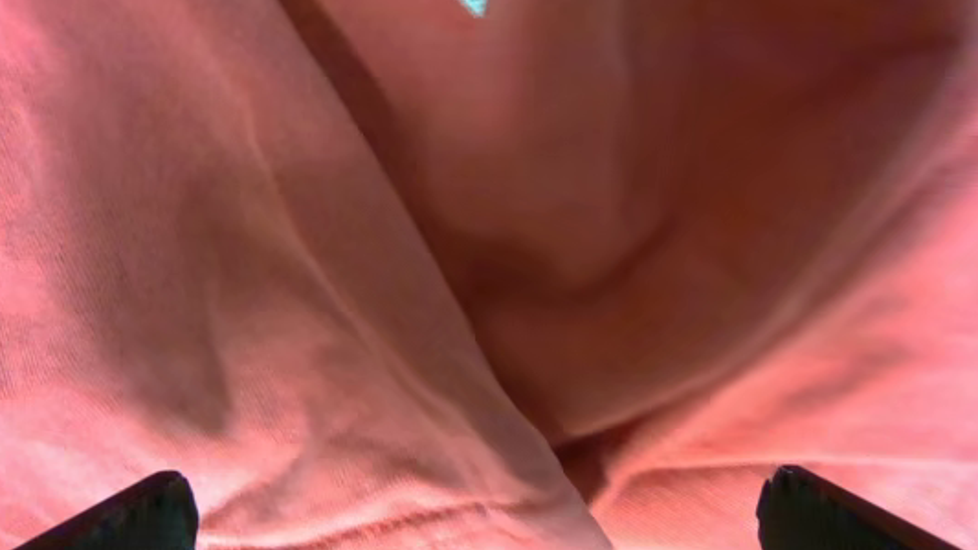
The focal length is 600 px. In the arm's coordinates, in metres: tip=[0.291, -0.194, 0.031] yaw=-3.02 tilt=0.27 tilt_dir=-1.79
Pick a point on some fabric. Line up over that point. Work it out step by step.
Fabric: pixel (705, 171)
Where the gripper would land: (469, 466)
Error right in the picture ~ 0.051 m
Error up in the picture ~ 0.051 m
Picture right, in the arm's axes = (cos(yaw), sin(yaw)) = (cos(-3.02), sin(-3.02)) = (-0.993, -0.121)
Picture up, in the arm's axes = (-sin(yaw), cos(yaw)) = (0.121, -0.993)
Move = error right * picture right + error up * picture up = 0.051 * (-0.993, -0.121) + 0.051 * (0.121, -0.993) = (-0.044, -0.057) m
Goal = tip + move = (0.291, -0.194) + (-0.044, -0.057) = (0.247, -0.251) m
Length of the move = sqrt((-0.044)**2 + (-0.057)**2) = 0.072 m
Lined up before moving (within 0.02 m)? 0.072 >= 0.02, so no
